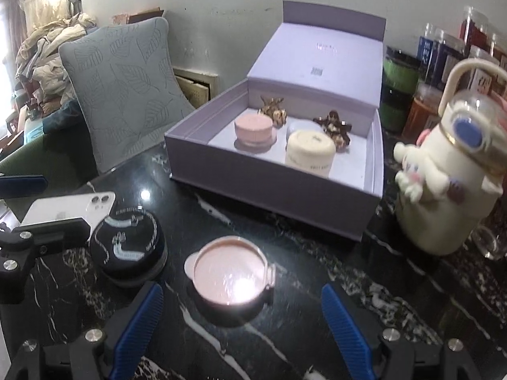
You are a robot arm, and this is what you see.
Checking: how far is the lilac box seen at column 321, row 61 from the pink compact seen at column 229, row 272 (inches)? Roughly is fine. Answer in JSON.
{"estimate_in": 15}
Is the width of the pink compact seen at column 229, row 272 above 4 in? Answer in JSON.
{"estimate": false}
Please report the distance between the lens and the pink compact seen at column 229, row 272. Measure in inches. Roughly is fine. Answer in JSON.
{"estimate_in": 7}
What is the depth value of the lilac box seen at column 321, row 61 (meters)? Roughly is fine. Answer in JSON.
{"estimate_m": 0.36}
